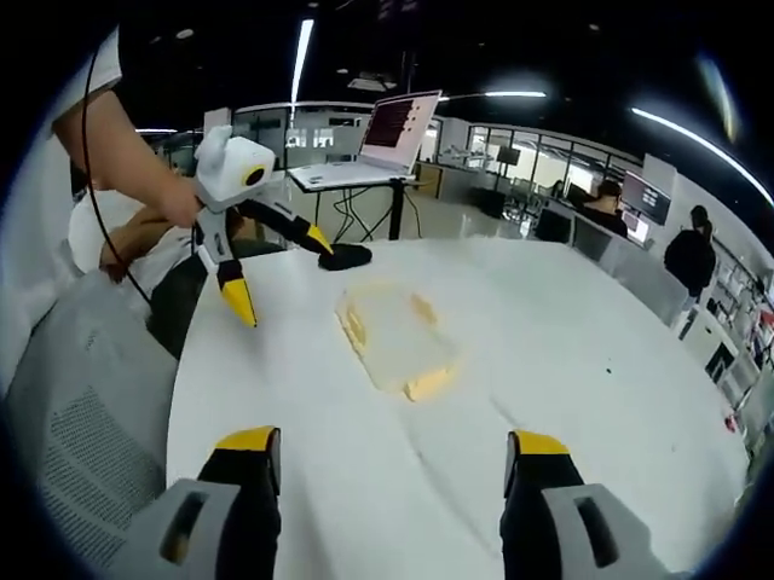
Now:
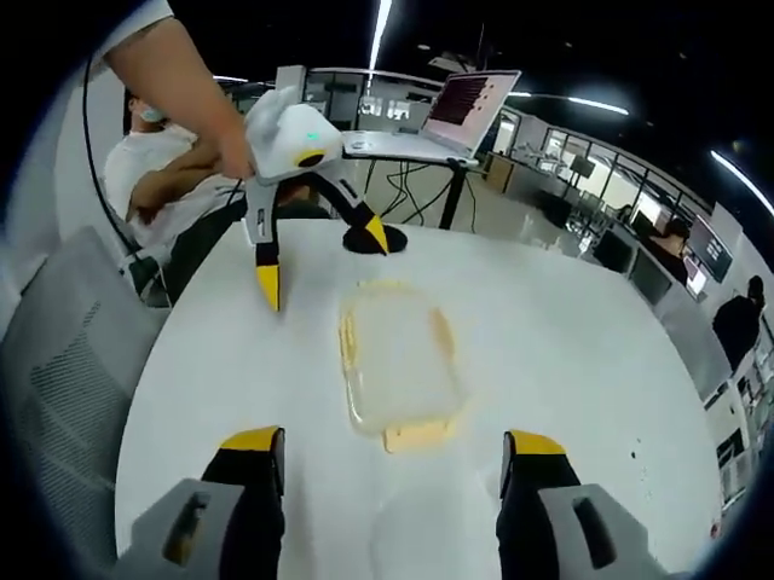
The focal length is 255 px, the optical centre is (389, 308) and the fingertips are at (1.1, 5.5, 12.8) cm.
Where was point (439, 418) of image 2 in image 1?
[440, 368]
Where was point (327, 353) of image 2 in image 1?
[340, 345]
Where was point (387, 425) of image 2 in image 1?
[406, 381]
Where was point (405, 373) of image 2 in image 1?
[404, 344]
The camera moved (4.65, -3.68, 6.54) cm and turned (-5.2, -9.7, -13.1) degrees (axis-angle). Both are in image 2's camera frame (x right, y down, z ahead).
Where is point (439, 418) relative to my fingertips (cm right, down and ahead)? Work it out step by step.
Match in image 1: (440, 368)
Lens distortion: too large to triangulate
Estimated depth ≈ 20.9 cm
Right of the camera ≈ 4.5 cm
Down from the camera ≈ 9.8 cm
Offset = (right, down, depth) − fingertips = (4.5, 9.8, 20.9) − (1.1, 5.5, 12.8) = (3.4, 4.3, 8.1) cm
Between the fingers? no
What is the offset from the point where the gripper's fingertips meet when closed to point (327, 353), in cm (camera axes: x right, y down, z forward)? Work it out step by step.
Match in image 1: (340, 345)
Lens distortion: small
Corrected for the turn = (340, 345) rotated by (5.2, 9.7, 13.1) degrees = (379, 314)
Shift in x = 379 − 327 = 52 px
Pixels from centre = 379 − 389 = -10 px
Depth = (focal length × move right − pixels from centre × move ahead) / shift = (255 × 4.65 − (-10) × 6.54) / 52 = (1185.75 − (-65.4)) / 52 = 1251.15 / 52 = 24.1 cm
Right of the camera ≈ -6.1 cm
Down from the camera ≈ 4.4 cm
Offset = (right, down, depth) − fingertips = (-6.1, 4.4, 24.1) − (1.1, 5.5, 12.8) = (-7.2, -1.1, 11.3) cm
Between the fingers? no
